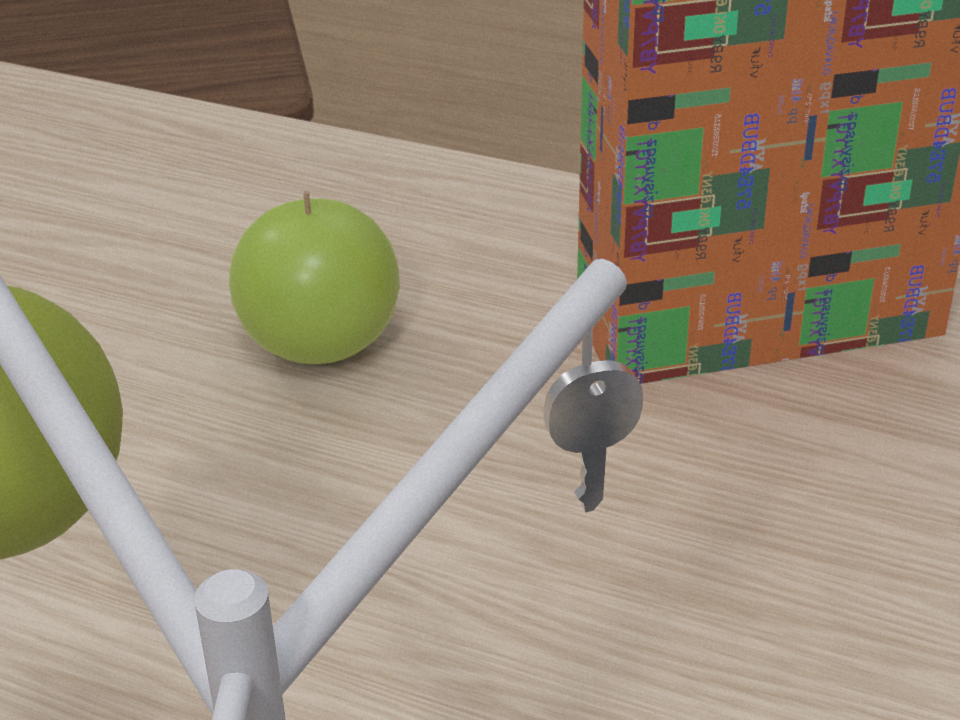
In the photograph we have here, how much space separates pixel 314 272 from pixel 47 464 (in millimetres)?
297

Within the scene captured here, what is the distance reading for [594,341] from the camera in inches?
26.71

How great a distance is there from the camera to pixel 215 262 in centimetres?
74.7

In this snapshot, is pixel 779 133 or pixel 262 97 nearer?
pixel 779 133

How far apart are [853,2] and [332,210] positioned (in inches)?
9.03

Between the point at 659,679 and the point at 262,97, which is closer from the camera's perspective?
the point at 659,679

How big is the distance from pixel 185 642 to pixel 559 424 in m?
0.102

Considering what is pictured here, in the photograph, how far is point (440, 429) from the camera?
0.638 metres

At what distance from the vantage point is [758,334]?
660 millimetres

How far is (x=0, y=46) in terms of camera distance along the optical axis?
1506 millimetres

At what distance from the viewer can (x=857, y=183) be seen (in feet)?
2.052

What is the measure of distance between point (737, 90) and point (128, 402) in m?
0.287

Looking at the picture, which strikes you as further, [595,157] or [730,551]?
[595,157]

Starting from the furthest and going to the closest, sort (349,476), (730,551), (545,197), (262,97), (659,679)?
(262,97), (545,197), (349,476), (730,551), (659,679)

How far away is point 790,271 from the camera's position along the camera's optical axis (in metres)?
0.644

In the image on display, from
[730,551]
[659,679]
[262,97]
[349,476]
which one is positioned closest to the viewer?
[659,679]

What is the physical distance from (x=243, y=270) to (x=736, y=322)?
0.211m

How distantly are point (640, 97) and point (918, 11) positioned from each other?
0.370ft

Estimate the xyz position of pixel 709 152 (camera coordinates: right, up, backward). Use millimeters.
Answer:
(90, 82, -600)

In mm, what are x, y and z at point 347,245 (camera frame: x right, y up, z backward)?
(-56, 48, -640)

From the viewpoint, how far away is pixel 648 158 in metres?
0.595

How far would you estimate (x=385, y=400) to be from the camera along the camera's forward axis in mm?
655

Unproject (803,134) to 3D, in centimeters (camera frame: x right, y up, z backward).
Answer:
(12.8, 8.9, -60.5)
